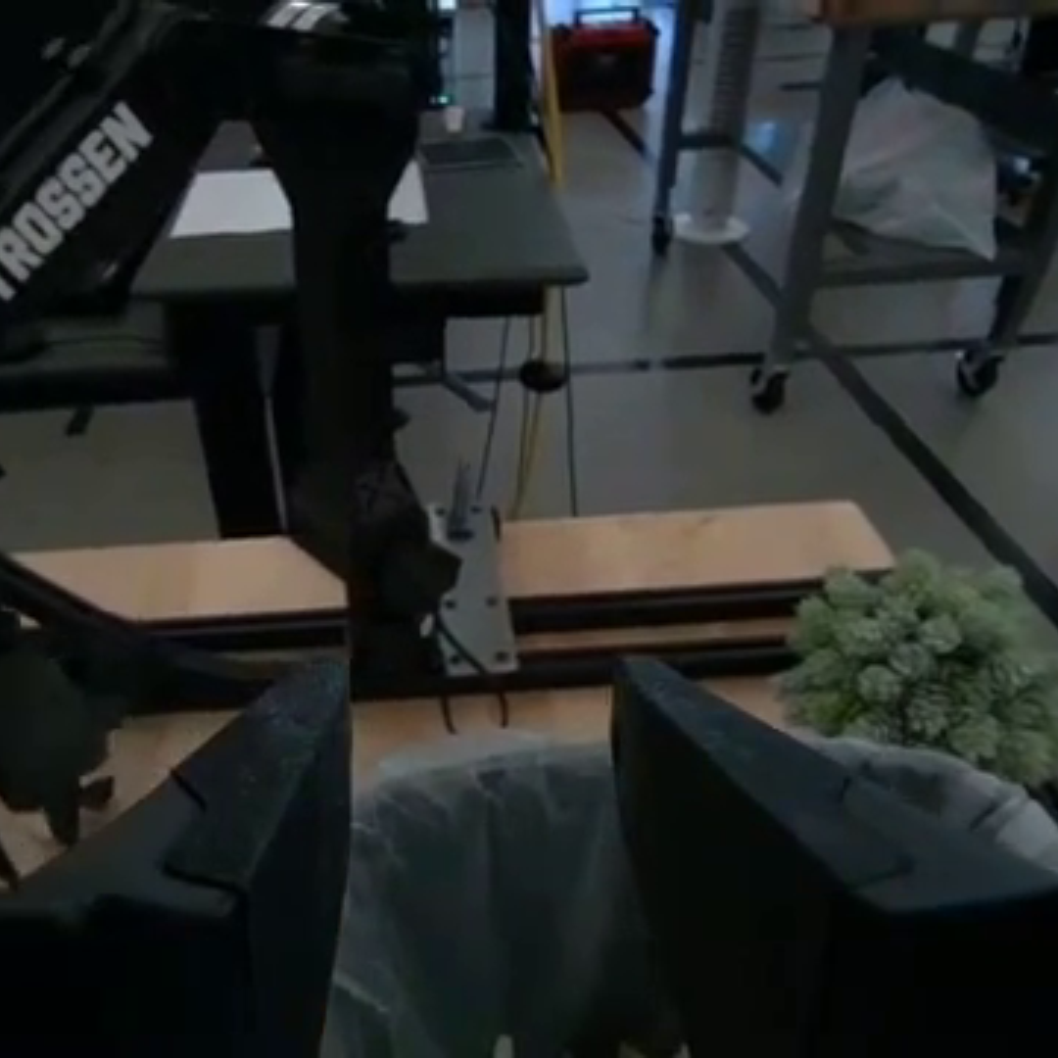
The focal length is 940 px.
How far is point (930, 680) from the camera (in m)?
0.473
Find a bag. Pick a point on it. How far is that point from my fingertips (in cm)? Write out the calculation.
Where the fingertips would meet: pixel (485, 689), depth: about 10.9 cm
Bag: pixel (918, 180), depth: about 216.0 cm
Forward = object depth - fingertip depth = 216.0 - 10.9 = 205.1 cm
Right of the fingertips: about 120.4 cm
Down from the fingertips: about -82.8 cm
Distance = sqrt(forward^2 + right^2 + down^2) = sqrt(205.1^2 + 120.4^2 + (-82.8)^2) = 251.8 cm
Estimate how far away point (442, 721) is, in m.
0.618
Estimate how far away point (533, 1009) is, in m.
0.270
